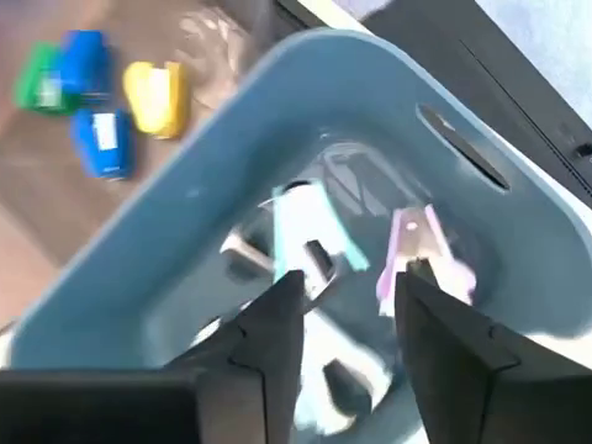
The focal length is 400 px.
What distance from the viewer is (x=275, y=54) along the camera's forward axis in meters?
0.141

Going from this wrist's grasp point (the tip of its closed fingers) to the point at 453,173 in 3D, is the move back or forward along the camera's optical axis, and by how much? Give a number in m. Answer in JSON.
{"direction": "forward", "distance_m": 0.058}

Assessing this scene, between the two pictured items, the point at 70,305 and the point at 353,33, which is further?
the point at 70,305

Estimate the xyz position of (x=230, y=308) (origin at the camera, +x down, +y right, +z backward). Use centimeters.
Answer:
(4.6, -3.5, -21.5)

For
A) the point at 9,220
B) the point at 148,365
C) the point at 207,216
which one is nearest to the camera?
the point at 207,216

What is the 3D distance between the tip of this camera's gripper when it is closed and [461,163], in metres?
0.079

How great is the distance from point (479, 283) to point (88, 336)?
18.3 centimetres

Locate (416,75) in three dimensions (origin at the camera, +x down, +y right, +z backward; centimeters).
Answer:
(-5.0, 4.1, -13.4)

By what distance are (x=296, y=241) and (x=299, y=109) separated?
6.1 cm

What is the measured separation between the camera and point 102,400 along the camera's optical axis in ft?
0.113

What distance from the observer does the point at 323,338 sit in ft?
0.641

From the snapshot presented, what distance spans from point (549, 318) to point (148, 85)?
215mm

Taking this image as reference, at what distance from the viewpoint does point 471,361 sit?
0.211 ft

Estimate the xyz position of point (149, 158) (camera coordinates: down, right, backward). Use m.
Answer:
(-0.036, -0.084, -0.234)

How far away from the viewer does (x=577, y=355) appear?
19.2cm

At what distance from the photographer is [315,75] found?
0.157m

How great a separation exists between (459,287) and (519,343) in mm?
120

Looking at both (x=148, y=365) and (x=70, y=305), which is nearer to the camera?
(x=70, y=305)

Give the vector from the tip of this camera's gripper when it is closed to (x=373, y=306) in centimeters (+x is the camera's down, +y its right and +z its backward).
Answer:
(2.6, 2.4, -9.8)

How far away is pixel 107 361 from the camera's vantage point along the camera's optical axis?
0.660ft

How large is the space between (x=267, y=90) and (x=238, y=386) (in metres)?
0.124

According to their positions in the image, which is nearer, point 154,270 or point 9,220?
point 154,270

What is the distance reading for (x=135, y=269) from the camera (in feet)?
0.608

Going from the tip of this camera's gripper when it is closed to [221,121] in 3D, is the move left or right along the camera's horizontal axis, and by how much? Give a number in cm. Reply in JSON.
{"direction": "left", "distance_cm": 4.3}

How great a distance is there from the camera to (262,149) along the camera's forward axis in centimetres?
18.2

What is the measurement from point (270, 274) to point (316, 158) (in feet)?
0.208

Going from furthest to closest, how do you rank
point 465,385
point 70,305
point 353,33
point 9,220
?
1. point 9,220
2. point 70,305
3. point 353,33
4. point 465,385
